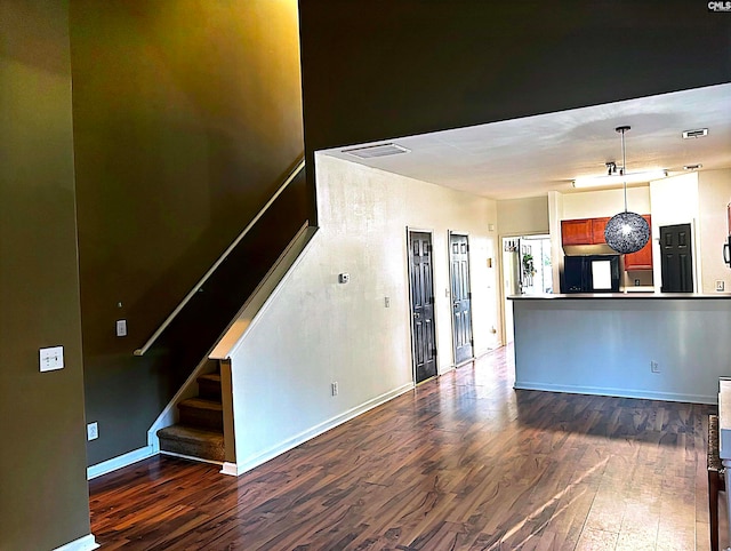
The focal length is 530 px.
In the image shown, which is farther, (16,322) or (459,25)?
(459,25)

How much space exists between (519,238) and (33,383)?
848cm

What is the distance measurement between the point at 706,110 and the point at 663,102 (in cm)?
53

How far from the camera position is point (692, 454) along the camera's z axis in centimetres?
404

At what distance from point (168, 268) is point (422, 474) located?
2.90m

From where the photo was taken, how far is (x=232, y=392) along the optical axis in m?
4.01

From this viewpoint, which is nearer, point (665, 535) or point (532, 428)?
point (665, 535)

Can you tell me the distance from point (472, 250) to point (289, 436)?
16.0 ft

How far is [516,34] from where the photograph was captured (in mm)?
4125

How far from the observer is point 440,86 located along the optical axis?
448 centimetres

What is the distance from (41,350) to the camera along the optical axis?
2.83m

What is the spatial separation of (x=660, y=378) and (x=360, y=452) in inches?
136

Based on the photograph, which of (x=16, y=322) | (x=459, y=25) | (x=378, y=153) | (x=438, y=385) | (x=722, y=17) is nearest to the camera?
(x=16, y=322)

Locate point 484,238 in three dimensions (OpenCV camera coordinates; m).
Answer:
(2.01, -0.62, 8.91)

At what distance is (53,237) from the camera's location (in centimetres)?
291

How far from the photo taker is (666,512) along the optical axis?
313 cm

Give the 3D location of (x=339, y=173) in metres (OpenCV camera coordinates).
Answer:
(-0.26, -1.04, 5.39)

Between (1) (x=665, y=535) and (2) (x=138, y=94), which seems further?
(2) (x=138, y=94)

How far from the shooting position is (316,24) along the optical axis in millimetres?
5047

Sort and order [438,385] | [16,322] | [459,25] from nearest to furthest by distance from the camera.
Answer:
[16,322], [459,25], [438,385]

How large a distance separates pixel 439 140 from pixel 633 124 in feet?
5.27

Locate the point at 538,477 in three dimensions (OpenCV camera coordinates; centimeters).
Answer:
(122, 142, 373)

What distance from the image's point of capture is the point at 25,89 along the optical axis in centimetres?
279
